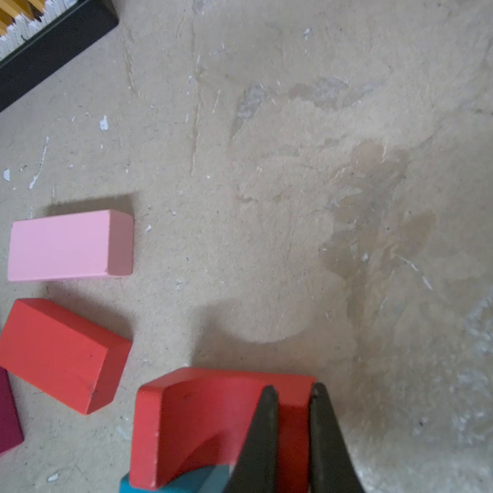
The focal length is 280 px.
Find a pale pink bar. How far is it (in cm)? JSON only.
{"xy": [80, 245], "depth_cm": 13.1}
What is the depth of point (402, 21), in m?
0.128
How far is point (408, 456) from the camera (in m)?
0.106
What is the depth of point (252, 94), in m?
0.140
